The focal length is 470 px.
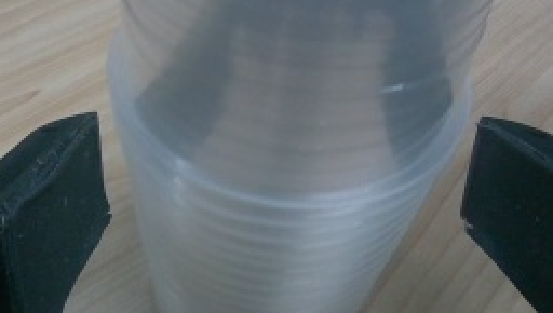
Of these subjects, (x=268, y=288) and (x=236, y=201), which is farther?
(x=268, y=288)

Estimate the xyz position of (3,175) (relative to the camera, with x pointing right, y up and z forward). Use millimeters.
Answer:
(-42, -3, 70)

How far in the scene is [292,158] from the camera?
74 millimetres

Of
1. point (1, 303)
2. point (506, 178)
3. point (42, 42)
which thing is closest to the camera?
point (1, 303)

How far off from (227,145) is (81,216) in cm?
3.2

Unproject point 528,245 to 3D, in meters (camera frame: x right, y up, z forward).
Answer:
(0.045, -0.016, 0.088)

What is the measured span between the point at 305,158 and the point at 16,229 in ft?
0.14

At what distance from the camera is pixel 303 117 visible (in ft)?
0.23

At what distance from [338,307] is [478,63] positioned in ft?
0.62

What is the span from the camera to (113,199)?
18.2 cm

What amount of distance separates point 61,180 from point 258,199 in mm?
33

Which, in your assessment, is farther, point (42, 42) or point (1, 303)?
point (42, 42)

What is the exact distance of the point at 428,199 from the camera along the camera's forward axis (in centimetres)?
19.8

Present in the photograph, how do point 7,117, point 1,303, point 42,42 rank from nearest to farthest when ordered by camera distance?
point 1,303 < point 7,117 < point 42,42

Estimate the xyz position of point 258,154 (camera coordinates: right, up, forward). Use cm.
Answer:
(-0.3, 0.0, 7.4)

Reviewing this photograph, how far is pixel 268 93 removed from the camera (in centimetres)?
6.7

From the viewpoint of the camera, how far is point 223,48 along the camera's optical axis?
64 mm

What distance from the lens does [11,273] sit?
0.208 feet

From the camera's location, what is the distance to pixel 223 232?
8.5cm

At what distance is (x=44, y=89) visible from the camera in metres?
0.21

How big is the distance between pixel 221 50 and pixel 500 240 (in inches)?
2.64

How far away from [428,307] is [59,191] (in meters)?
0.14

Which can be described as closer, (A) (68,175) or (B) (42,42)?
(A) (68,175)
